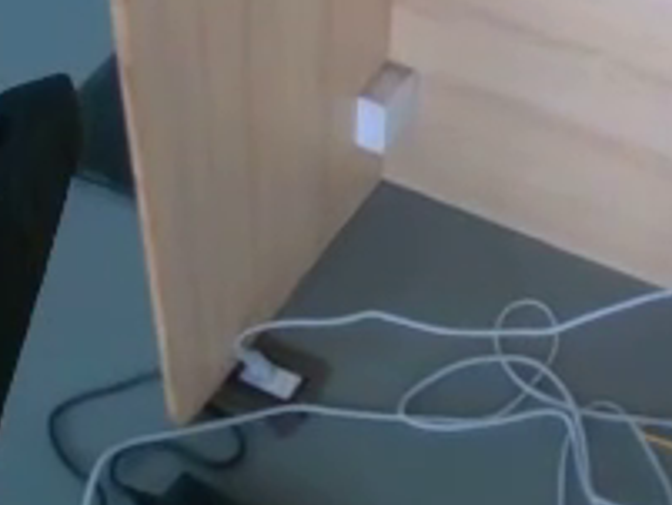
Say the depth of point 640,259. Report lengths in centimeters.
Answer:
Approximately 130.5 cm.
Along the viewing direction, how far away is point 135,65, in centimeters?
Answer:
Approximately 82.9 cm.
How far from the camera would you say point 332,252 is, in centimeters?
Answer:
Approximately 134.8 cm.
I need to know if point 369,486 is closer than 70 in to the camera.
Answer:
Yes.
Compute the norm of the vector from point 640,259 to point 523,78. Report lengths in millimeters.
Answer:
Approximately 274 mm.
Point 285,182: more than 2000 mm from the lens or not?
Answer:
No.
